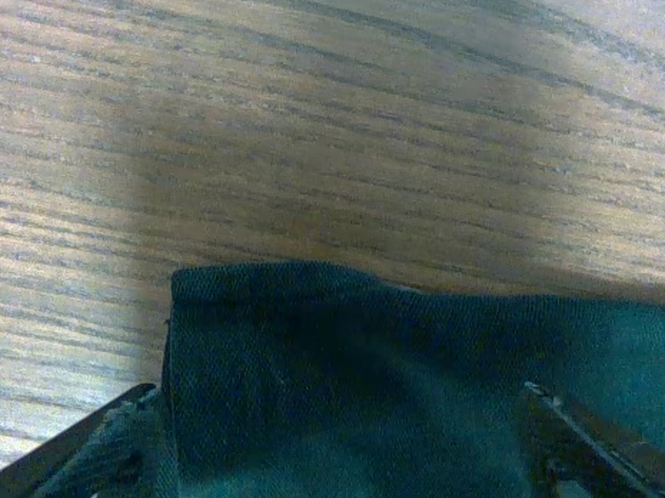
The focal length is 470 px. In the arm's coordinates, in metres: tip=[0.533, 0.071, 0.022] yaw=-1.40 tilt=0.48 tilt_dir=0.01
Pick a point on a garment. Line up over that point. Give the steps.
Garment: pixel (343, 378)
Where the gripper would land: (330, 376)
Offset right in the image ~ 0.003 m
Offset up in the image ~ -0.001 m
Image right, in the arm's axes = (cos(yaw), sin(yaw)) = (cos(-1.40), sin(-1.40)) = (0.170, -0.985)
Image up, in the arm's axes = (-sin(yaw), cos(yaw)) = (0.985, 0.170)
Move = offset right * image right + offset up * image up = 0.003 * (0.170, -0.985) + (-0.001) * (0.985, 0.170) = (0.000, -0.003) m
Goal = tip + move = (0.533, 0.071) + (0.000, -0.003) = (0.533, 0.068) m
Distance to move = sqrt(0.000**2 + (-0.003)**2) = 0.003 m
Already lined up (within 0.02 m)? 0.003 < 0.02, so yes
